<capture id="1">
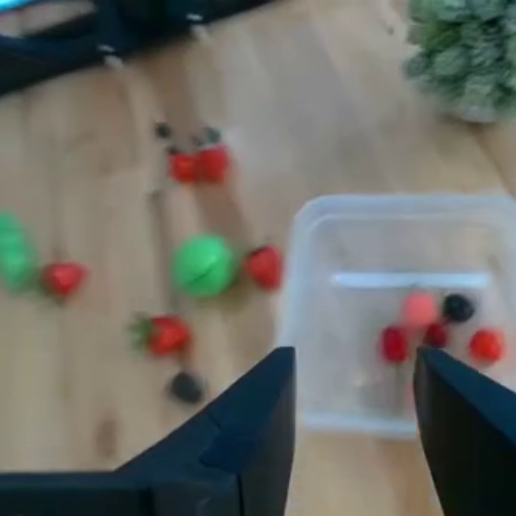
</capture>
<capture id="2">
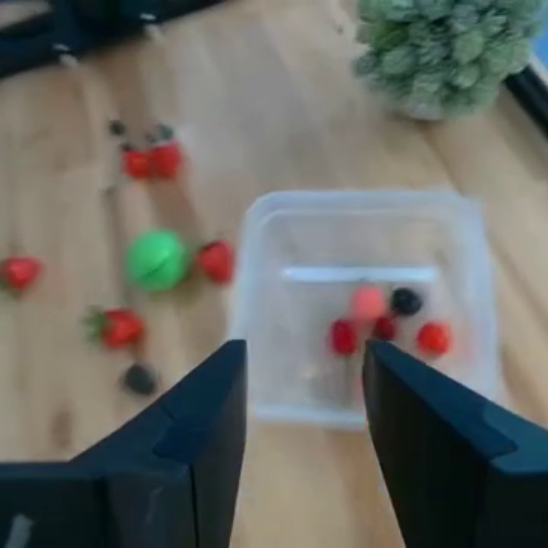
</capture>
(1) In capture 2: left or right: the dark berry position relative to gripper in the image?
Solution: right
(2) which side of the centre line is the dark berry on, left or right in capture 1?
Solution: right
